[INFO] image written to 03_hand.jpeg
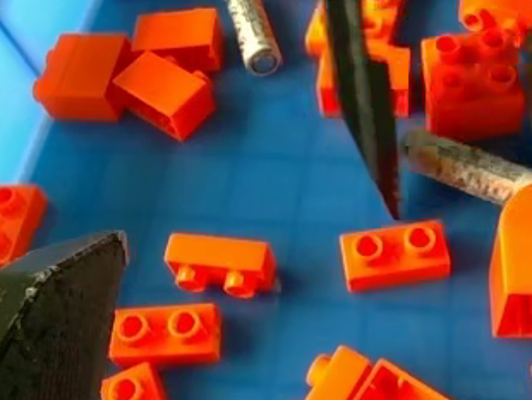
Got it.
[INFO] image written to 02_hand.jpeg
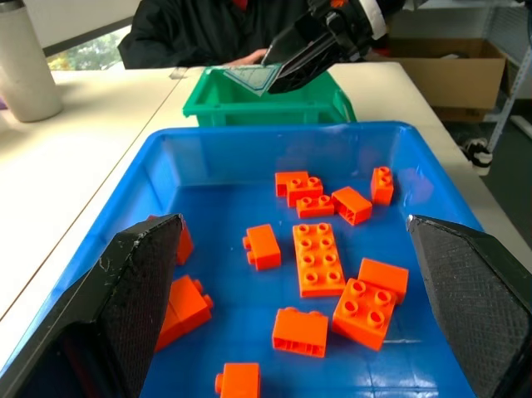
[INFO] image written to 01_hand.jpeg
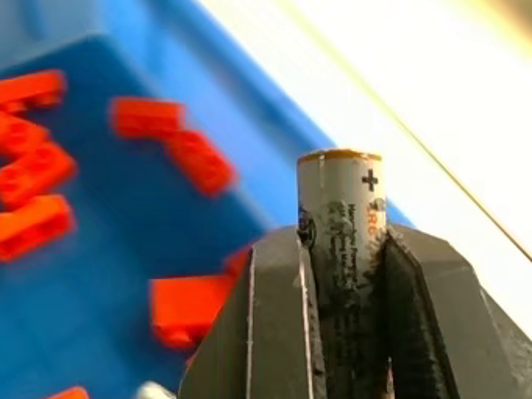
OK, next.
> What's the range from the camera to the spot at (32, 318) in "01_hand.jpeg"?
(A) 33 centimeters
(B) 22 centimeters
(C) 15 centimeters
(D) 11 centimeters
B
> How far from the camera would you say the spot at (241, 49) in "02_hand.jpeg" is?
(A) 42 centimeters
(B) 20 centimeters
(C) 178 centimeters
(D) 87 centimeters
D
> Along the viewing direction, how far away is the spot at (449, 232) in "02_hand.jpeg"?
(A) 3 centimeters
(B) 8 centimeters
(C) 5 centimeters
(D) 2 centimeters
B
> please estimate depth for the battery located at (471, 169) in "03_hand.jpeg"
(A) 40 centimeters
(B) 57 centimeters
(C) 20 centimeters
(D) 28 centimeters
C
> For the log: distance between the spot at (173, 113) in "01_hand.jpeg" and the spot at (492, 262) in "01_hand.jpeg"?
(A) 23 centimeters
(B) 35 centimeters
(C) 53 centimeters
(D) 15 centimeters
D
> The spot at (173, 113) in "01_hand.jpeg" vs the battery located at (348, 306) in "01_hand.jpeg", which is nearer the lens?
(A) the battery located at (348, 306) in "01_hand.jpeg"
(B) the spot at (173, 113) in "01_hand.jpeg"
A
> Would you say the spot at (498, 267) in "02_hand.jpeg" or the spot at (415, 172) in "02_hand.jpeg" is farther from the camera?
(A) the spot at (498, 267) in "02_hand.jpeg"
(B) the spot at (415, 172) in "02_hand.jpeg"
B
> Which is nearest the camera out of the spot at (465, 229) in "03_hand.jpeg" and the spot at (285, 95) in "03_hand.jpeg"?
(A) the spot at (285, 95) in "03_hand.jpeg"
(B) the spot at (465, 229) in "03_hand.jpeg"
B
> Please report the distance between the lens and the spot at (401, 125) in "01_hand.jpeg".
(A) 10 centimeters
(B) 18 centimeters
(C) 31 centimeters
C
